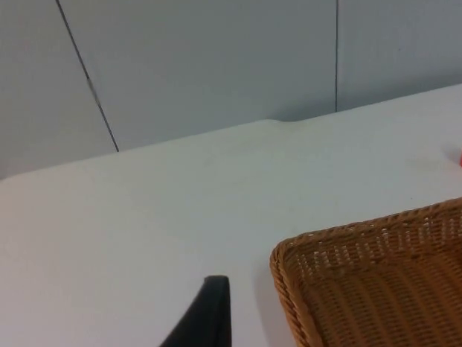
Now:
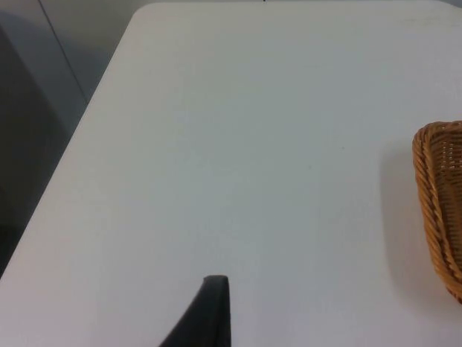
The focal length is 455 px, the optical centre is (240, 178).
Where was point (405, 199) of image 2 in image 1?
[281, 315]
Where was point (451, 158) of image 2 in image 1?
[307, 266]
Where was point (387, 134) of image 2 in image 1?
[253, 254]
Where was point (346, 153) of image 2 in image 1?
hidden
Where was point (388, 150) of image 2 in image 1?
[257, 269]
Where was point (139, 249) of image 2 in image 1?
out of view
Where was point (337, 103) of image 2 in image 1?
[203, 235]
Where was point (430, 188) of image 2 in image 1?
[293, 307]
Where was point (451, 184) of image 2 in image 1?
[315, 289]
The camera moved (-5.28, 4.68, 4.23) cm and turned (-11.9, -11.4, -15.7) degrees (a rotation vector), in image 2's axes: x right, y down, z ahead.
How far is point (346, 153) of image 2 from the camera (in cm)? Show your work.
Match in image 1: hidden, so can't triangulate
Depth ≈ 53.9 cm
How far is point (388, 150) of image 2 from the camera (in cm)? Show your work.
Match in image 1: (257, 269)
Lens distortion: small
With the camera's turn undone = (257, 269) rotated by (11.9, 11.4, 15.7) degrees = (335, 189)
Shift in x = 335 − 388 = -53 px
Pixels from centre = 335 − 240 = 95 px
Depth = (focal length × move right − pixels from centre × move ahead) / shift = (455 × (-5.28) − 95 × 4.23) / (-53) = (-2402.4 − 401.85) / (-53) = -2804.25 / (-53) = 52.9 cm
